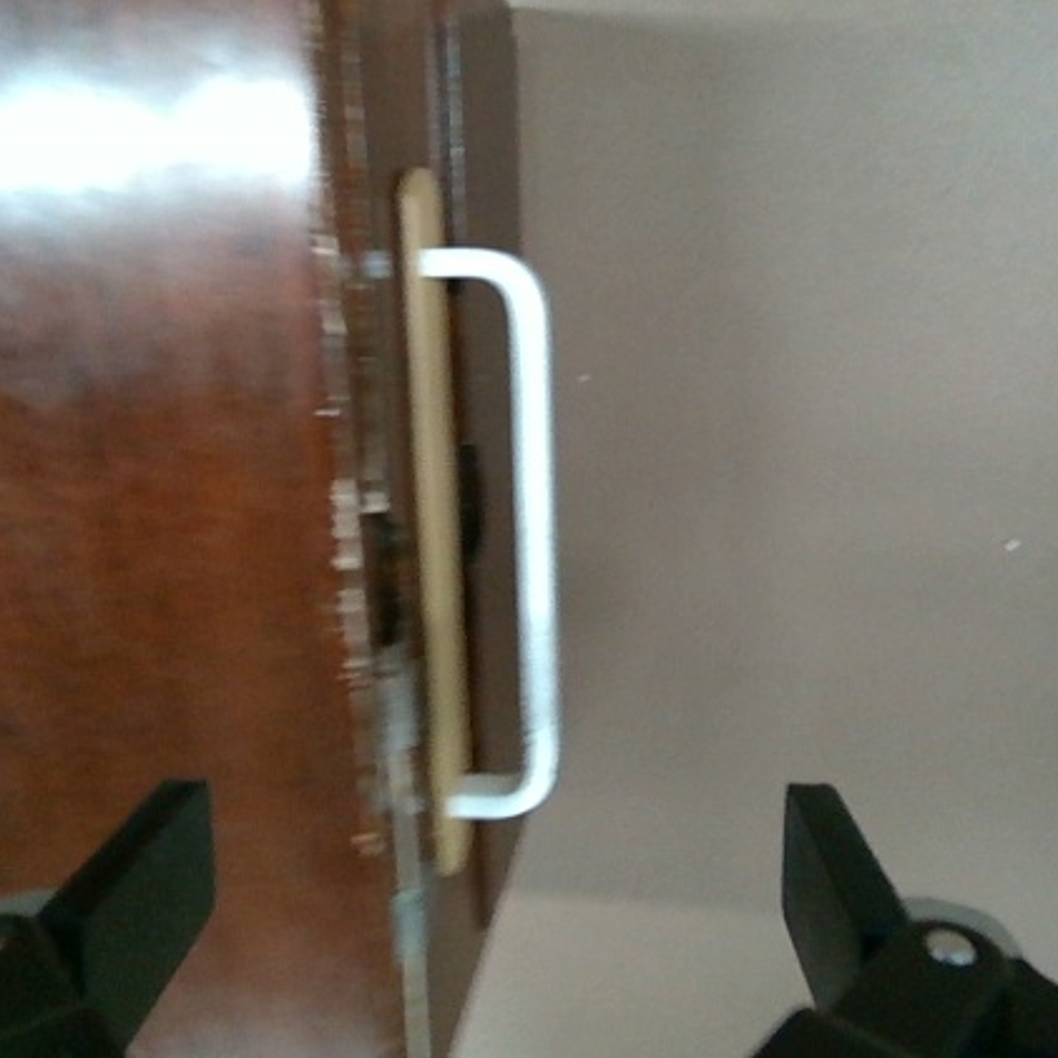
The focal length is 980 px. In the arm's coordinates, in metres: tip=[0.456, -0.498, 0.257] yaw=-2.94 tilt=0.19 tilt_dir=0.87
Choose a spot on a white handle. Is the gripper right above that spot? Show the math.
White handle: at (486, 795)
Going straight down, the gripper lands at: (628, 481)
Offset right in the image ≈ -0.029 m
Offset up in the image ≈ -0.061 m
Image right, in the arm's axes = (cos(yaw), sin(yaw)) = (cos(-2.94), sin(-2.94)) = (-0.980, -0.200)
Image up, in the arm's axes = (-sin(yaw), cos(yaw)) = (0.200, -0.980)
Move = offset right · image right + offset up · image up = -0.029 · (-0.980, -0.200) + (-0.061) · (0.200, -0.980) = (0.016, 0.066) m
Target = tip + move = (0.456, -0.498) + (0.016, 0.066) = (0.472, -0.432) m
Length of the move = √(0.016² + 0.066²) = 0.068 m
Lined up (within 0.02 m)? 0.068 ≥ 0.02, so no
